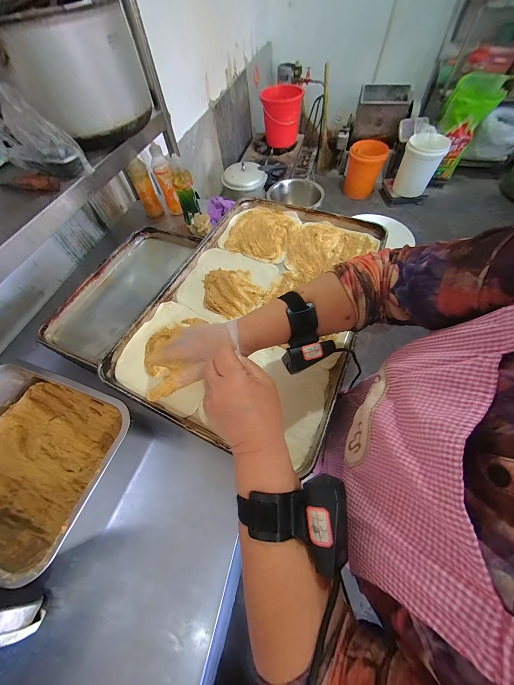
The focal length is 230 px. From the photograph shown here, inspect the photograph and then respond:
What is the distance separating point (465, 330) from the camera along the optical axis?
215 mm

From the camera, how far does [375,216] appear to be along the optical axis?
101.3 centimetres

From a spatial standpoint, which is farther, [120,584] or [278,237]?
[278,237]

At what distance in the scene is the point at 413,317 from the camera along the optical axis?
0.284 m

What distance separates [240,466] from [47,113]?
2.783 feet

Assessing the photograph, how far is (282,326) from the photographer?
296 millimetres

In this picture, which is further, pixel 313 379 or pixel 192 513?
pixel 192 513

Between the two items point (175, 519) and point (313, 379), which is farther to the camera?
point (175, 519)

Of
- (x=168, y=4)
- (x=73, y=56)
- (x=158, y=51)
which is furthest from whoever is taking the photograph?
(x=158, y=51)

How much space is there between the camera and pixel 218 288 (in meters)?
0.512

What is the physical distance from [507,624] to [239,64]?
8.915 ft

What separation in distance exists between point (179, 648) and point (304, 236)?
821 millimetres

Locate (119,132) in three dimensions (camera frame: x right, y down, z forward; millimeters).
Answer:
(-344, -525, 586)

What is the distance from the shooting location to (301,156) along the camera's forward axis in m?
2.151

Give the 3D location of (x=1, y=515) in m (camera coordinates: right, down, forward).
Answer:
(-0.470, 0.318, 0.432)

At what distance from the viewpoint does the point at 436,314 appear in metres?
0.256

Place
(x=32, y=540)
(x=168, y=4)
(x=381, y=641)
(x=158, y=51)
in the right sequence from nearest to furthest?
(x=381, y=641), (x=32, y=540), (x=168, y=4), (x=158, y=51)

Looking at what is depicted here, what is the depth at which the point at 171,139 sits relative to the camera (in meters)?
0.807

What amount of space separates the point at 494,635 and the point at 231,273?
1.823 ft

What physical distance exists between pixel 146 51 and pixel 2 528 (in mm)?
1125

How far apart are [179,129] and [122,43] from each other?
1370 millimetres

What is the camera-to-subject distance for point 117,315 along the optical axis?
1.799ft

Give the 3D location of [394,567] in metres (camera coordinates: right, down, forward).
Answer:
(0.108, 0.177, 0.184)
